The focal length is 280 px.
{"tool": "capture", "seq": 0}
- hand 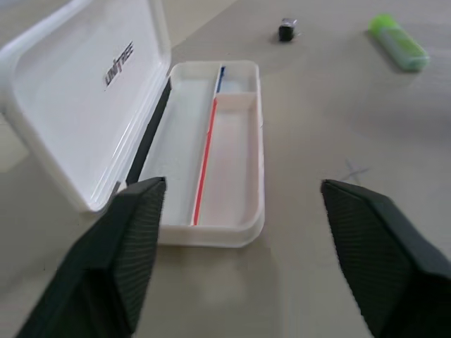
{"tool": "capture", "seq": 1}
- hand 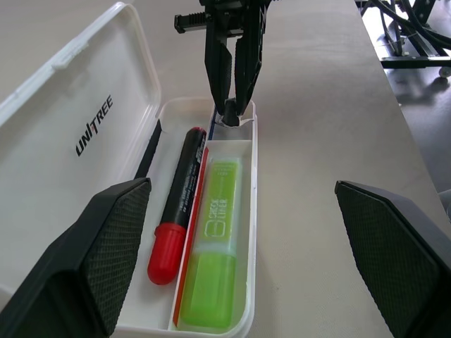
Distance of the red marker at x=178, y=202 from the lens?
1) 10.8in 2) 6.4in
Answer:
2
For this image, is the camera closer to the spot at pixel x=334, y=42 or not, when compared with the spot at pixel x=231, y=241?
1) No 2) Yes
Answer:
1
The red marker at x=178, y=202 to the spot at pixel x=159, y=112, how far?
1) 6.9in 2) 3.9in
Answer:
2
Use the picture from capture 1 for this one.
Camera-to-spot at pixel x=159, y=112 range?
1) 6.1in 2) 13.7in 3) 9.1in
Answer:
3
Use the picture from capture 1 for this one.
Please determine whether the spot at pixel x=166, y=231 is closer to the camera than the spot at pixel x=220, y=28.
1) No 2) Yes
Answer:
2
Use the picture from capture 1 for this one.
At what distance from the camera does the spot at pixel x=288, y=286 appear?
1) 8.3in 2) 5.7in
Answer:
2
